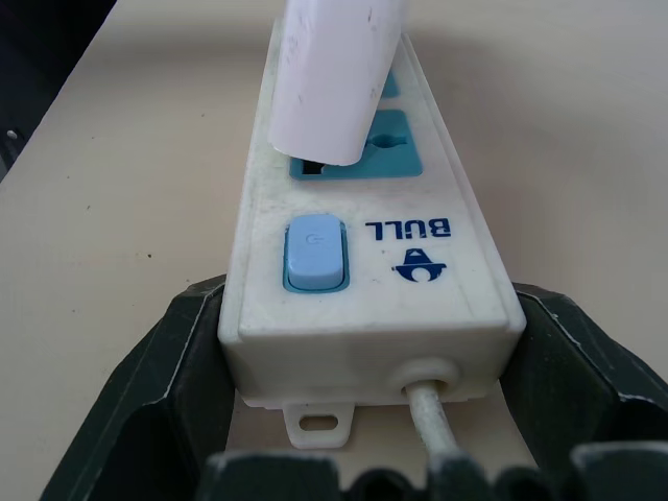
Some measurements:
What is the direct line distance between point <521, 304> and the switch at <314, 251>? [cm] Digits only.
4.0
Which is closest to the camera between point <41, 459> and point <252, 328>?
point <252, 328>
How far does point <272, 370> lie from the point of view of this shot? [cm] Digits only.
7.7
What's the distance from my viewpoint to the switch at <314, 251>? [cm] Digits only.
7.9
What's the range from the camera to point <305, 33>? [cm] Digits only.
7.5
